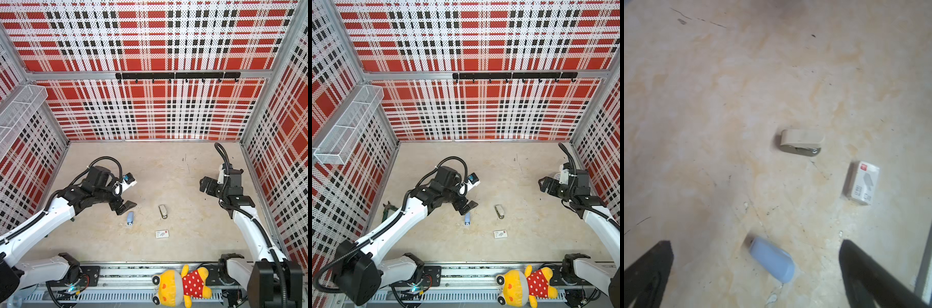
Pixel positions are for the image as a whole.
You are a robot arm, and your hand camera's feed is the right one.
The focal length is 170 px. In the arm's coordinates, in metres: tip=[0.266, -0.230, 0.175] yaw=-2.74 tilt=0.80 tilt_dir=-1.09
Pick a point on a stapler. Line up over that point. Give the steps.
Stapler: at (802, 137)
Spot straight below the gripper: (761, 229)
Error right in the image ≈ 0.063 m
Error up in the image ≈ 0.120 m
Image right, in the arm's axes = (cos(yaw), sin(yaw)) = (cos(-2.74), sin(-2.74)) = (-0.920, -0.391)
Image up, in the arm's axes = (-sin(yaw), cos(yaw)) = (0.391, -0.920)
Move = error right · image right + error up · image up = 0.063 · (-0.920, -0.391) + 0.120 · (0.391, -0.920) = (-0.011, -0.135) m
Target = tip + move = (0.266, -0.230) + (-0.011, -0.135) = (0.255, -0.365) m
Length of the move = √((-0.011)² + (-0.135)²) = 0.135 m
Already lined up (within 0.02 m)? 0.135 ≥ 0.02, so no
